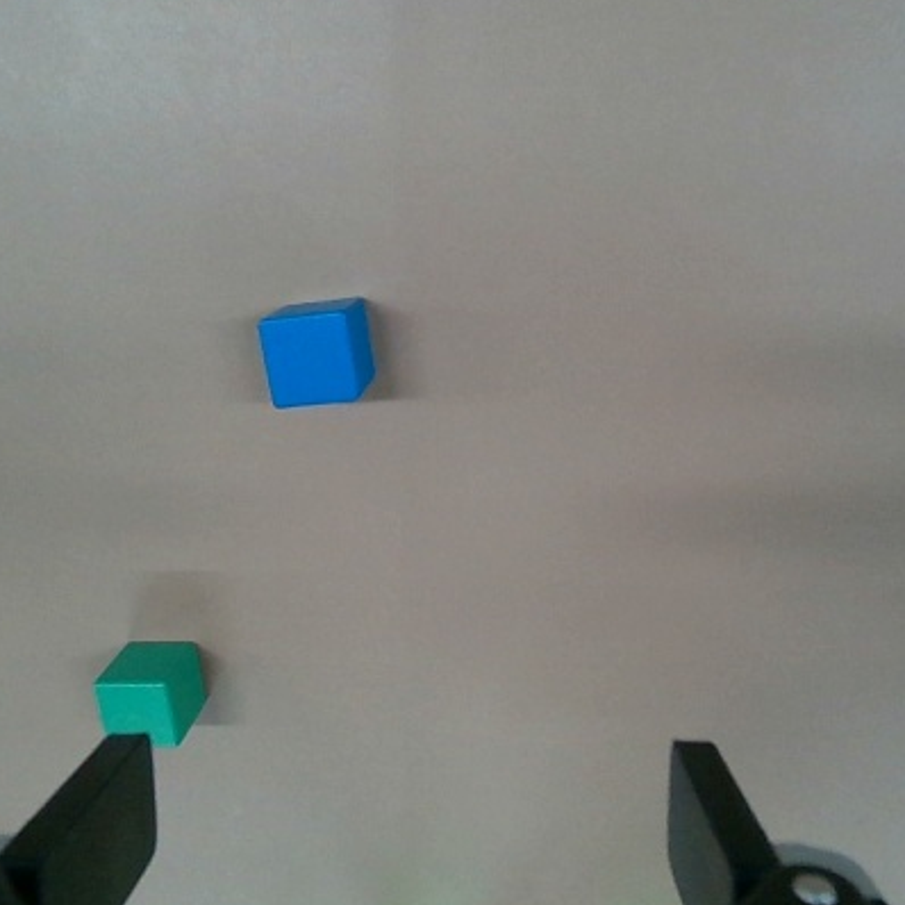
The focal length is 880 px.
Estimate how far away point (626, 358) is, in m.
0.51
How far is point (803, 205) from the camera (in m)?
0.47
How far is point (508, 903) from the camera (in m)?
0.64
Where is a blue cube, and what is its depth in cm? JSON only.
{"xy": [314, 351], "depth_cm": 46.7}
